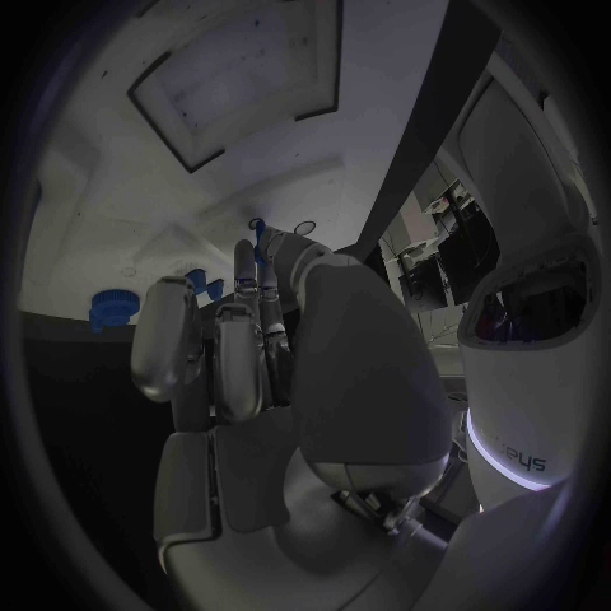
Q: Tell me the distance from the camera to pixel [191, 206].
A: 9.4 cm
Q: Calculate the distance from pixel [390, 208] to pixel [353, 169].
A: 11.3 cm
Q: I'm trying to figure out if pixel [386, 144] or pixel [340, 211] is closer to the camera. Which?
A: pixel [386, 144]
Q: How far is pixel [391, 214] from me, looking through this camera?
A: 21.7 cm
Q: Camera distance of pixel [224, 209]?
A: 10.4 cm
Q: Depth to pixel [353, 169], please.
A: 11.7 cm
Q: Give me the range from the camera to pixel [390, 208].
A: 19.8 cm
